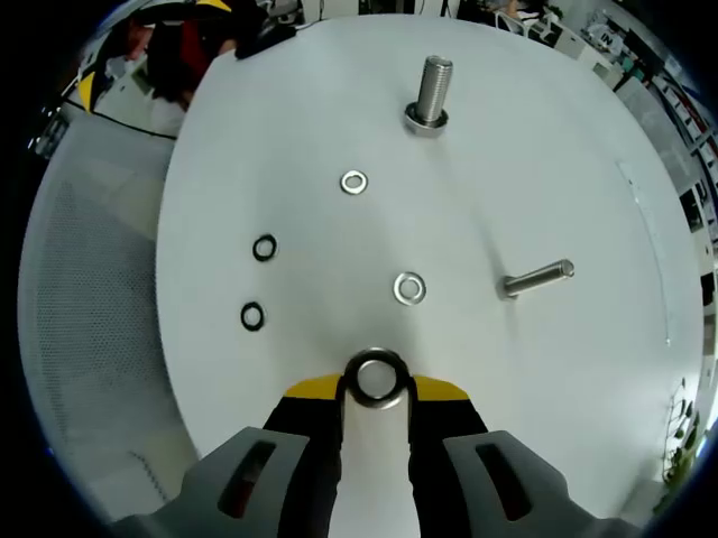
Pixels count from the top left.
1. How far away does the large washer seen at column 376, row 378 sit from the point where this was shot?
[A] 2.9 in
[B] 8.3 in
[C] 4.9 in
C
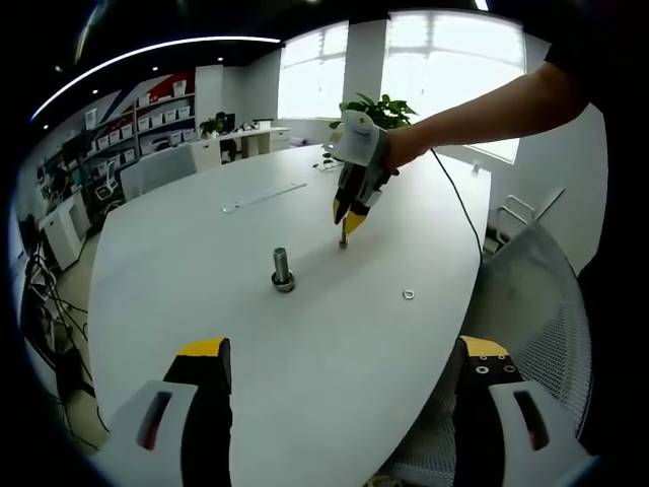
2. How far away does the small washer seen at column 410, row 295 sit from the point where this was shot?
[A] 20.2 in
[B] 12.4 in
B
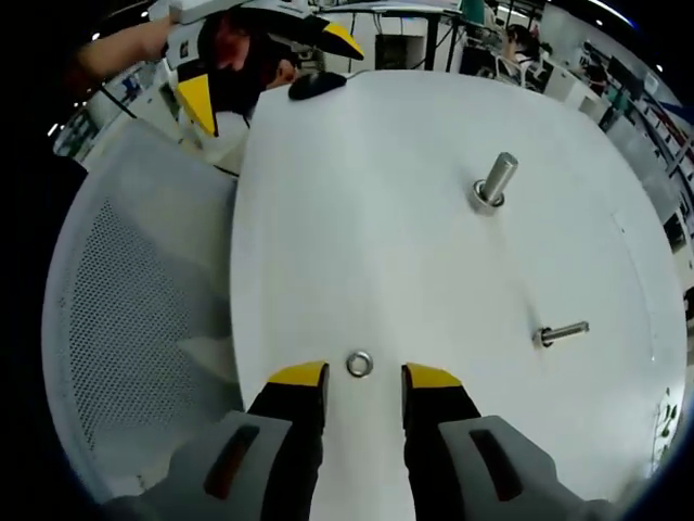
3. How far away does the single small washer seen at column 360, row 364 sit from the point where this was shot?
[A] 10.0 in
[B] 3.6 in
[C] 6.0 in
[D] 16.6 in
C
